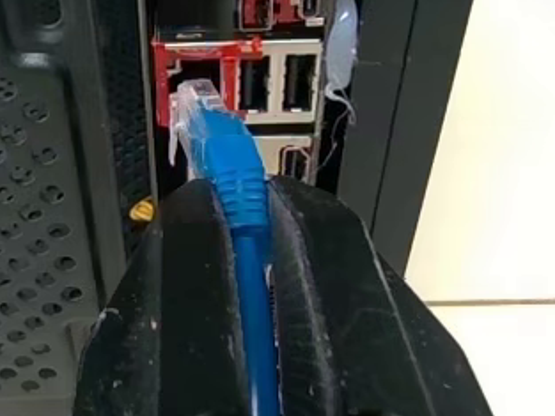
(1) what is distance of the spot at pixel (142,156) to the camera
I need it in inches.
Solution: 5.6 inches
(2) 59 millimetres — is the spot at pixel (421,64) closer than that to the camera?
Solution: no
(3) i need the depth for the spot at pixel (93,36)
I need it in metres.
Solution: 0.122 metres
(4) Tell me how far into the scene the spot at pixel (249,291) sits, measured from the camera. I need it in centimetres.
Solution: 8.6 centimetres
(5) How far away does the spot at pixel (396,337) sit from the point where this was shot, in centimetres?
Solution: 6.9 centimetres
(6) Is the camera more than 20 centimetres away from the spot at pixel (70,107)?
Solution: no
